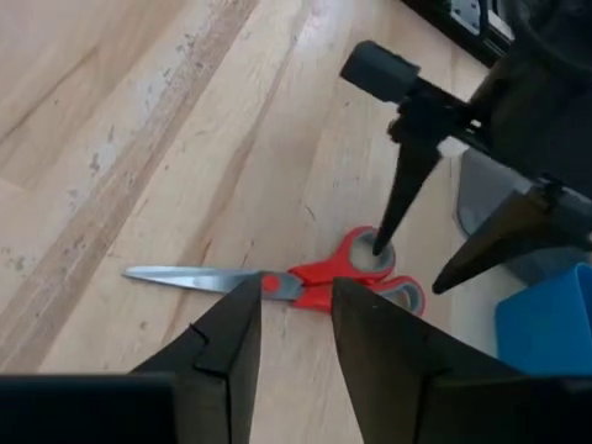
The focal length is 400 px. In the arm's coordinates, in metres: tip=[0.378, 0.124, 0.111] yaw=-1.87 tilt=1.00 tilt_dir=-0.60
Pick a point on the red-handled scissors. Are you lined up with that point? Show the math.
Red-handled scissors: pixel (299, 285)
Going straight down, the gripper lands at: (181, 373)
Error right in the image ≈ 0.064 m
Error up in the image ≈ 0.056 m
Image right, in the arm's axes = (cos(yaw), sin(yaw)) = (cos(-1.87), sin(-1.87)) = (-0.295, -0.956)
Image up, in the arm's axes = (-sin(yaw), cos(yaw)) = (0.956, -0.295)
Move = error right · image right + error up · image up = 0.064 · (-0.295, -0.956) + 0.056 · (0.956, -0.295) = (0.035, -0.078) m
New position = tip + move = (0.378, 0.124) + (0.035, -0.078) = (0.413, 0.046) m
Distance to move = √(0.035² + (-0.078)²) = 0.085 m
Lined up (within 0.02 m)? 0.085 ≥ 0.02, so no
